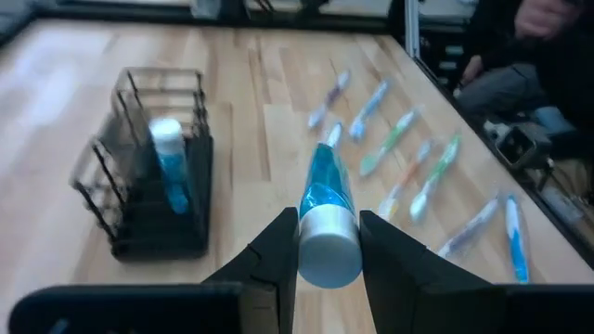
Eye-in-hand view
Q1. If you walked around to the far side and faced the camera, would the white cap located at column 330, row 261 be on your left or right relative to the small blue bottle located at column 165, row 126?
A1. left

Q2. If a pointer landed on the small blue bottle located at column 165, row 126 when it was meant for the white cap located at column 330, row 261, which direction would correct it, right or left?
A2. right

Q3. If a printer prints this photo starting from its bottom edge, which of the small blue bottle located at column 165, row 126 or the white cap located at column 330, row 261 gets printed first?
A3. the white cap

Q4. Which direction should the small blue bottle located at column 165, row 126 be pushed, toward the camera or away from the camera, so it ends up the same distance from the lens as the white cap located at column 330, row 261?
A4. toward the camera

